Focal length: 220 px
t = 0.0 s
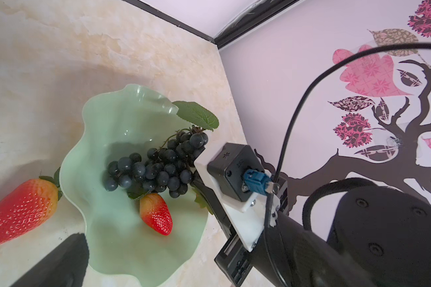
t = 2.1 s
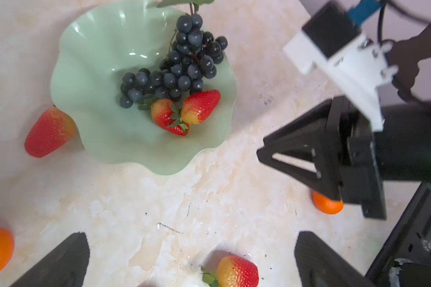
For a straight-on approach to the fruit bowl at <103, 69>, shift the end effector 11.7 centimetres to the left and 0.8 centimetres up.
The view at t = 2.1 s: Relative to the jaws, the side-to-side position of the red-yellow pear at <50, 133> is 15.5 centimetres to the left.
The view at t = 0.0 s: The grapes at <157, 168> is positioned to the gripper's left.
